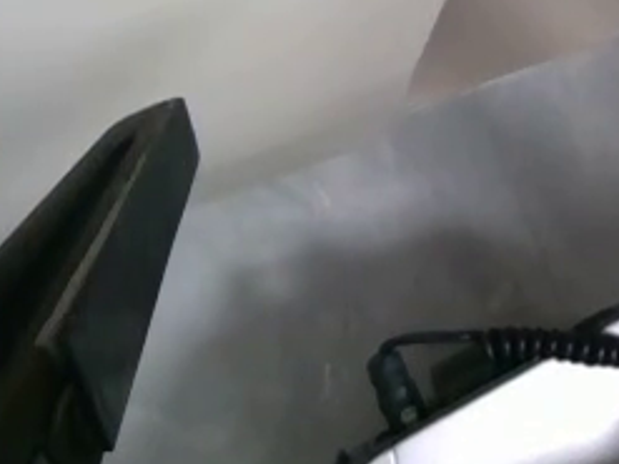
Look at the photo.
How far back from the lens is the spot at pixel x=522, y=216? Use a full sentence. As far as I can tell, the spot at pixel x=522, y=216 is 75.9 cm from the camera.
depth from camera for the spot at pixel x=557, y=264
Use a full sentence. As far as I can tell, the spot at pixel x=557, y=264 is 76.2 cm from the camera.
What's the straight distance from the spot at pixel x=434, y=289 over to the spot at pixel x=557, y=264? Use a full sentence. The spot at pixel x=434, y=289 and the spot at pixel x=557, y=264 sit about 12.3 cm from each other.
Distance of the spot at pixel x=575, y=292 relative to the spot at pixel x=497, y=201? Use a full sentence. The spot at pixel x=575, y=292 lies at a distance from the spot at pixel x=497, y=201 of about 11.6 cm.
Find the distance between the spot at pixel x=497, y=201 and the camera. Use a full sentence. In camera coordinates, the spot at pixel x=497, y=201 has a depth of 75.7 cm.
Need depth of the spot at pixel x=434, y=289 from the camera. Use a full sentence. The spot at pixel x=434, y=289 appears at a camera distance of 75.4 cm.
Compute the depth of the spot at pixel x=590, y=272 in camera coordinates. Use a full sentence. In this image, the depth of the spot at pixel x=590, y=272 is roughly 76.5 cm.
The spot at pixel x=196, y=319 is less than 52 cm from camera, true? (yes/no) no
